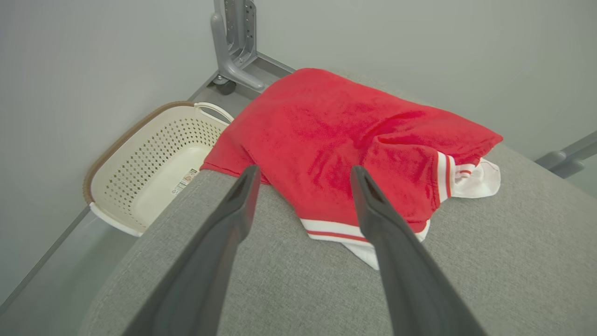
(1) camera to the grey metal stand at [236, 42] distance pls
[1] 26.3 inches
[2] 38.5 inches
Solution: [1] 26.3 inches
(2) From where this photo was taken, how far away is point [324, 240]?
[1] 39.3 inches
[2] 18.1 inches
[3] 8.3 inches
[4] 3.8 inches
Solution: [3] 8.3 inches
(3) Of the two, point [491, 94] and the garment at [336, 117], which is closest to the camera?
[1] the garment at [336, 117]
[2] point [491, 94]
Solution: [1] the garment at [336, 117]
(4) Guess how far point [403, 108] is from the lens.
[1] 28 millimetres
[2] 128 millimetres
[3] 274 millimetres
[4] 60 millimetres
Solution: [3] 274 millimetres
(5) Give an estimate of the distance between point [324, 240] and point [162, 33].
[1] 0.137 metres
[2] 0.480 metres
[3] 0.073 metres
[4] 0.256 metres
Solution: [2] 0.480 metres
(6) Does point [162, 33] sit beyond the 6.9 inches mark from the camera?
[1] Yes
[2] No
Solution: [1] Yes
